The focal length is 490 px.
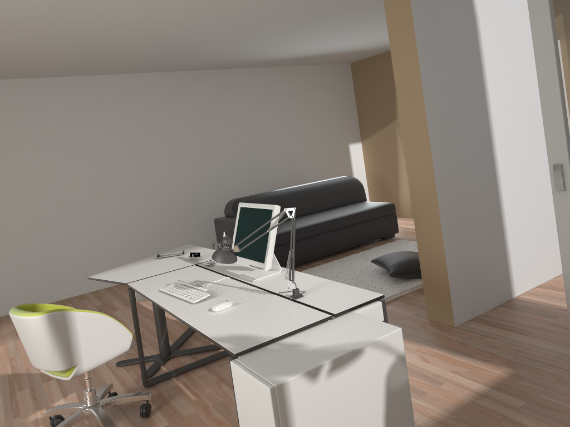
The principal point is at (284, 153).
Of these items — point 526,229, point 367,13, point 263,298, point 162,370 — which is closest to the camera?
point 263,298

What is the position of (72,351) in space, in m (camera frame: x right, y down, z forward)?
(-1.10, 1.03, 2.54)

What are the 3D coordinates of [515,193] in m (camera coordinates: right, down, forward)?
(1.86, 0.33, 3.95)

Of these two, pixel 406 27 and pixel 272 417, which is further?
pixel 406 27

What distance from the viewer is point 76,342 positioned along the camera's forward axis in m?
2.56

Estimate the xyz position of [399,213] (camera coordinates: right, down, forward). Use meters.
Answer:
(1.83, 0.97, 7.84)

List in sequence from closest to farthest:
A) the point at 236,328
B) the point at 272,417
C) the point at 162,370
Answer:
the point at 272,417
the point at 236,328
the point at 162,370

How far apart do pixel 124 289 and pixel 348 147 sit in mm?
4194

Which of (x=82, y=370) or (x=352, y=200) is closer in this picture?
(x=82, y=370)

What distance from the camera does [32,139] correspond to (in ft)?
18.7

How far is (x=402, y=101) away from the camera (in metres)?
3.61

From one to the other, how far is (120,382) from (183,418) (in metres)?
0.79

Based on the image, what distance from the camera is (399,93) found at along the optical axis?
3.62 metres

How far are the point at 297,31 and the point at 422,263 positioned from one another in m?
2.83

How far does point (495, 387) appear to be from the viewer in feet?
8.71

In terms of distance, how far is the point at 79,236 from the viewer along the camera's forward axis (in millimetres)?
5904

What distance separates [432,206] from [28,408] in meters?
3.02

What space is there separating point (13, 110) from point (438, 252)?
4850 mm

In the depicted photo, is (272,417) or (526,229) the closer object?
(272,417)

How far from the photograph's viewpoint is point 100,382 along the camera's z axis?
341 centimetres

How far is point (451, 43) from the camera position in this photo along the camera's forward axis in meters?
3.63

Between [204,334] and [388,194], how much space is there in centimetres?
619

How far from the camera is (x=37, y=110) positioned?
18.8 feet
